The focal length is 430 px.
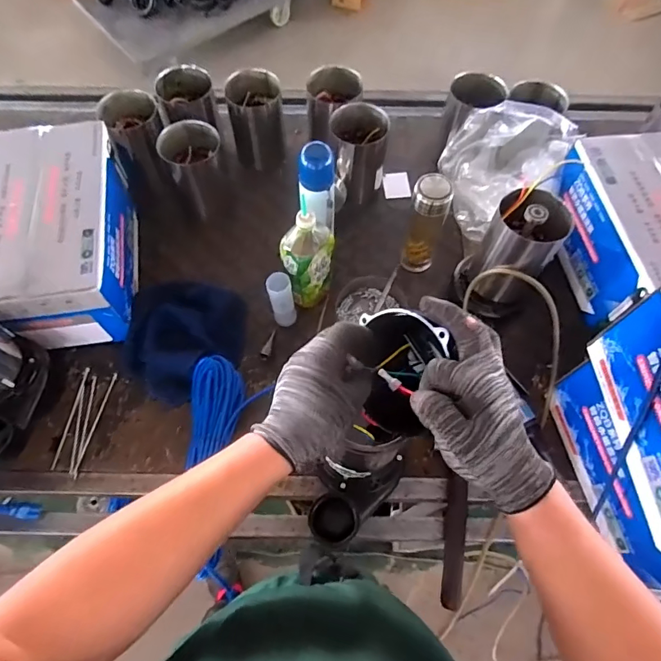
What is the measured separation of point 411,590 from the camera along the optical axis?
4.373ft

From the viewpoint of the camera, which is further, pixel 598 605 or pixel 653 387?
pixel 653 387

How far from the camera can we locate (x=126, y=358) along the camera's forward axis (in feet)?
2.695

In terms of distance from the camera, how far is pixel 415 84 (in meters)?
2.226

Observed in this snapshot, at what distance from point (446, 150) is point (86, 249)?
0.773 metres

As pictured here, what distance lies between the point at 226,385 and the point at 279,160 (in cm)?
57.5

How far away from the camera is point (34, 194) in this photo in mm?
790

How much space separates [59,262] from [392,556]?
1243mm

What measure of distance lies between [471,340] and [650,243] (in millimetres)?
595

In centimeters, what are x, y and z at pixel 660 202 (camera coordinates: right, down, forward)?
(58.2, -22.0, 80.4)

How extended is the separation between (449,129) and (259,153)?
1.415 ft

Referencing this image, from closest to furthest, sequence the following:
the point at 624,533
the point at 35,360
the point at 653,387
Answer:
the point at 653,387 → the point at 624,533 → the point at 35,360

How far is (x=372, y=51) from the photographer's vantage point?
7.952 ft

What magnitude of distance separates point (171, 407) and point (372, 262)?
0.544 meters

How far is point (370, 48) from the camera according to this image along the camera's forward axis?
2.448 meters

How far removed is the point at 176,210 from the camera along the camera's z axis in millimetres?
1064

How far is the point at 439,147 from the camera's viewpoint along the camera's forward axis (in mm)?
1039

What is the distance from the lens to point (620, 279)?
79.4cm

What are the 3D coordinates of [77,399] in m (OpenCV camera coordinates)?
(-0.466, 0.130, 0.780)

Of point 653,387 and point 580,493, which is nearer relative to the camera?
point 653,387

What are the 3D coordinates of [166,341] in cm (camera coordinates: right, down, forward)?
(-30.8, 2.5, 81.1)

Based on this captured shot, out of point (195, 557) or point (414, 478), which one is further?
point (414, 478)

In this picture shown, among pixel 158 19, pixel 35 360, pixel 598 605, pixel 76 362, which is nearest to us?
pixel 598 605
